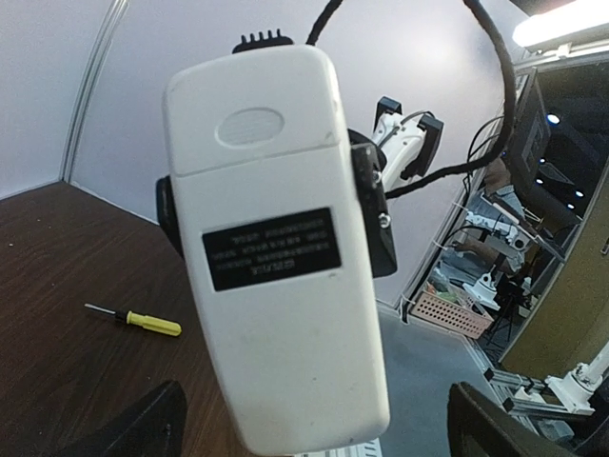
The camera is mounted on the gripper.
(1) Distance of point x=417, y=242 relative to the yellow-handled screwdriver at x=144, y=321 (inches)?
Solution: approx 25.8 inches
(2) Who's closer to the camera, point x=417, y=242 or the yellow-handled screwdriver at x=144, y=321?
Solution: Pretty sure it's the yellow-handled screwdriver at x=144, y=321.
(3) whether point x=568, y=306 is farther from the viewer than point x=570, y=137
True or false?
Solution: False
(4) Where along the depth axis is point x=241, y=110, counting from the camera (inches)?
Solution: That's 3.3 inches.
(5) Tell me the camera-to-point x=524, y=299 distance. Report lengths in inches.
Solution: The depth is 109.4 inches.
